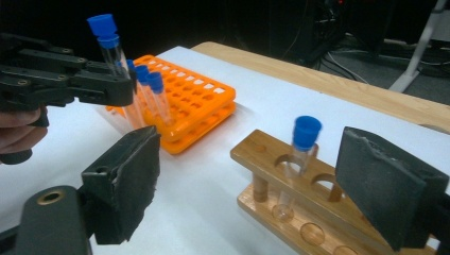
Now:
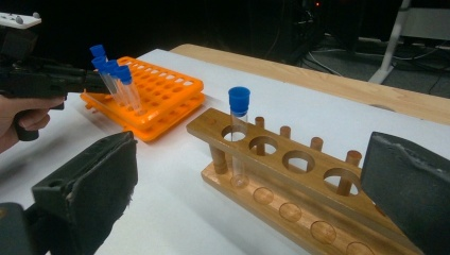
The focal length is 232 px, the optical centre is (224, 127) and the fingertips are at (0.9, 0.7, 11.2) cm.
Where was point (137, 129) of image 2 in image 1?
[165, 141]
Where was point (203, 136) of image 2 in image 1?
[252, 167]
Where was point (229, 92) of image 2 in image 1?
[296, 123]
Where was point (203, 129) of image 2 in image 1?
[251, 157]
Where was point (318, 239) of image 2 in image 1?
out of view
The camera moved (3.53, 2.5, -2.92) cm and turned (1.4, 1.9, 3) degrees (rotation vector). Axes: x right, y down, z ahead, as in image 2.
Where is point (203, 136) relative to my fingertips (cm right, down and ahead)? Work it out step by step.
Same point in image 1: (252, 167)
Lens distortion: small
With the camera's turn undone = (252, 167) rotated by (-1.4, -1.9, -3) degrees = (247, 171)
Parallax in x = 247 − 203 = 44 px
Pixels from centre = 247 − 224 = 23 px
Depth = (focal length × move right − pixels from centre × move ahead) ÷ parallax = (232 × 3.53 − 23 × (-2.92)) ÷ 44 = (818.96 − (-67.16)) ÷ 44 = 886.12 ÷ 44 = 20.1 cm
Right of the camera = (x − centre x) × depth ÷ focal length = (203 − 224) × 20.1 ÷ 232 = -1.8 cm
Down from the camera = (y − centre y) × depth ÷ focal length = (136 − 127) × 20.1 ÷ 232 = 0.8 cm
From the fingertips = (right, down, depth) − fingertips = (-1.8, 0.8, 20.1) − (0.9, 0.7, 11.2) = (-2.7, 0.1, 8.9) cm
Between the fingers? no
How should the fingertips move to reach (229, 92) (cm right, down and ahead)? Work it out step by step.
Same point in image 1: (296, 123)
Lens distortion: small
With the camera's turn undone = (296, 123) rotated by (-1.4, -1.9, -3) degrees = (287, 125)
Parallax in x = 287 − 229 = 58 px
Pixels from centre = 287 − 224 = 63 px
Depth = (focal length × move right − pixels from centre × move ahead) ÷ parallax = (232 × 3.53 − 63 × (-2.92)) ÷ 58 = (818.96 − (-183.96)) ÷ 58 = 1002.92 ÷ 58 = 17.3 cm
Right of the camera = (x − centre x) × depth ÷ focal length = (229 − 224) × 17.3 ÷ 232 = 0.4 cm
Down from the camera = (y − centre y) × depth ÷ focal length = (92 − 127) × 17.3 ÷ 232 = -2.6 cm
From the fingertips = (right, down, depth) − fingertips = (0.4, -2.6, 17.3) − (0.9, 0.7, 11.2) = (-0.5, -3.3, 6.1) cm
Between the fingers? no
